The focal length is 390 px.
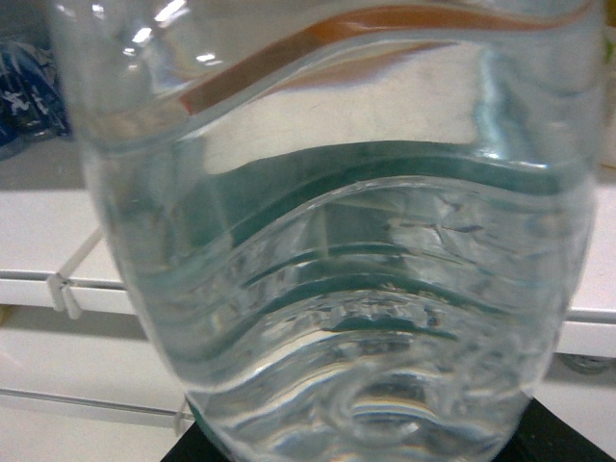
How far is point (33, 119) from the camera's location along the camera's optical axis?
0.59 m

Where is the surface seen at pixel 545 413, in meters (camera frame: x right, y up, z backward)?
(0.040, -0.030, -0.067)

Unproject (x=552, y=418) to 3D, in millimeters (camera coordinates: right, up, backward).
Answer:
(40, -30, -66)

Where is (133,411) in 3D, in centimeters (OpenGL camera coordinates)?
(-26.9, -24.8, -55.7)

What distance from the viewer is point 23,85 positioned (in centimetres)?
55.0

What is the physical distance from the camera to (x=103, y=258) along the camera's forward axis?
14.57 inches

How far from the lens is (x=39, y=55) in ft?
1.69

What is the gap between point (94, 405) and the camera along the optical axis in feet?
1.88

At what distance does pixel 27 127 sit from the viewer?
590 millimetres

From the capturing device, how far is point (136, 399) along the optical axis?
1.899 ft

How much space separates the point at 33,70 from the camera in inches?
20.51

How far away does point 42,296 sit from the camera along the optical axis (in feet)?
1.18
